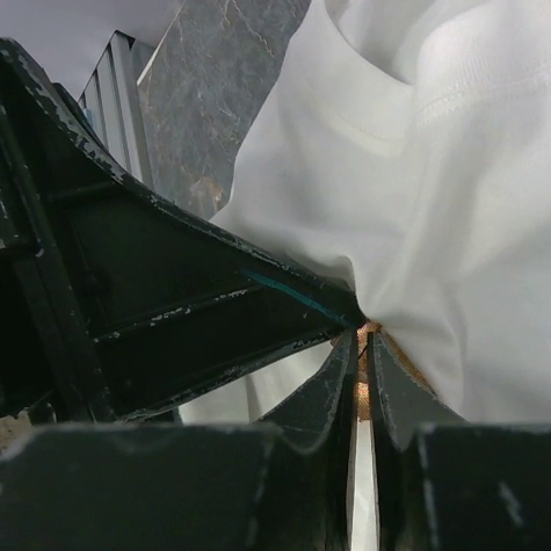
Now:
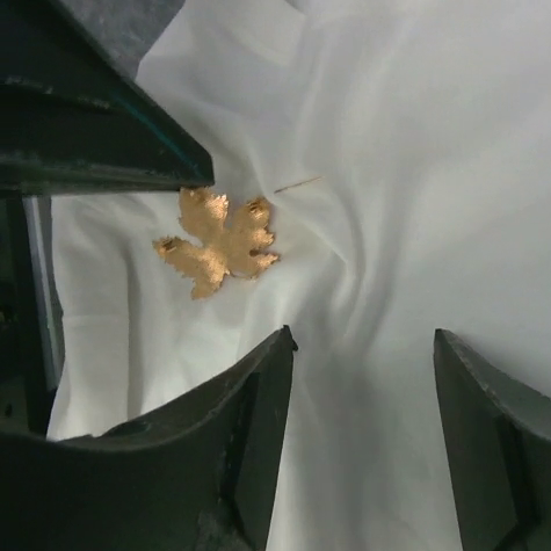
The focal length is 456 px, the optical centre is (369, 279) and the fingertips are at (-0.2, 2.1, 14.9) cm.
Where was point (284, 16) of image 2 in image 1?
[388, 94]
